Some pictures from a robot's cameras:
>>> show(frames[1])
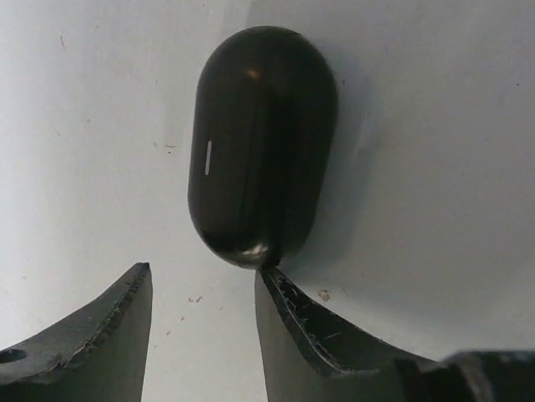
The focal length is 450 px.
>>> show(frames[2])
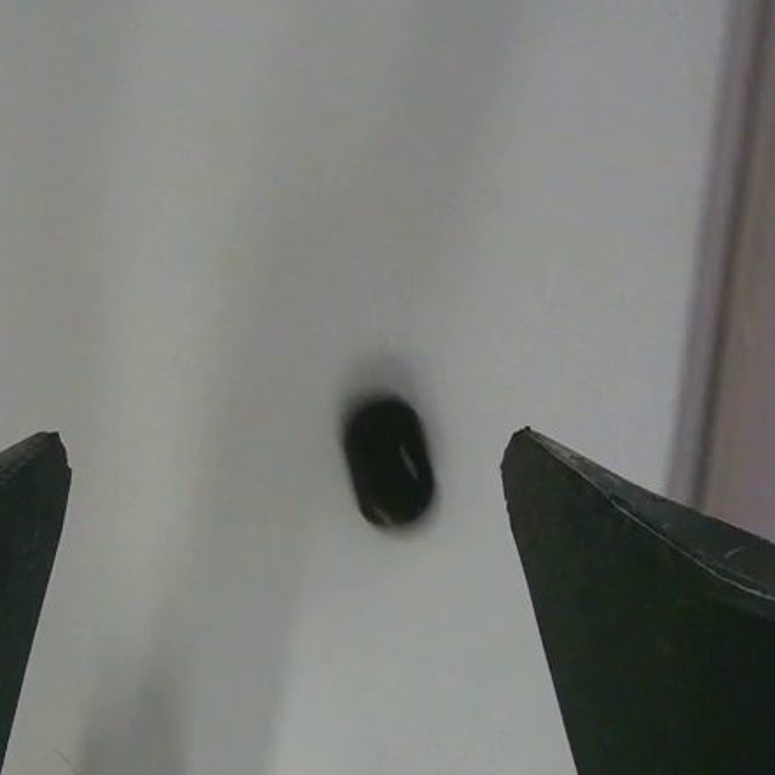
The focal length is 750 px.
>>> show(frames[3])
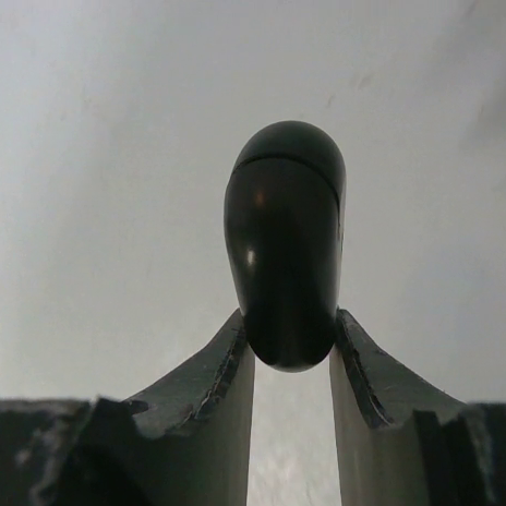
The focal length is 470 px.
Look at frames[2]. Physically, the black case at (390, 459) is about 6.6 cm in length.
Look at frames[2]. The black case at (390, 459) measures 3.8 cm across.
